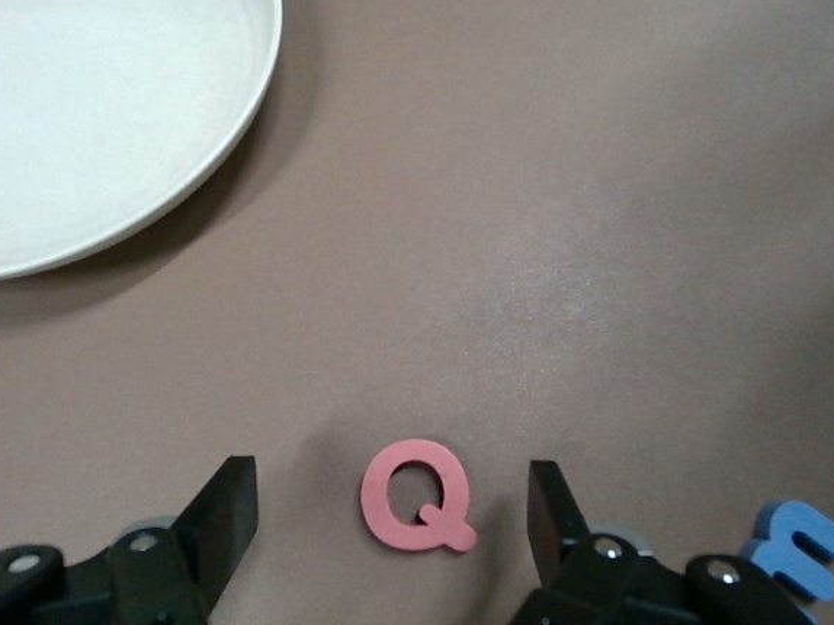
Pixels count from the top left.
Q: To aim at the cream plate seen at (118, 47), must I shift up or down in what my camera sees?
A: up
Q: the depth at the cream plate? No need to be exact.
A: 9in
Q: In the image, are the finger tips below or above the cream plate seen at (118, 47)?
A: below
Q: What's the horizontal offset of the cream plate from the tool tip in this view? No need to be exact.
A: left by 5in
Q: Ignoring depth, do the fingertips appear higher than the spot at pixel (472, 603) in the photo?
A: yes
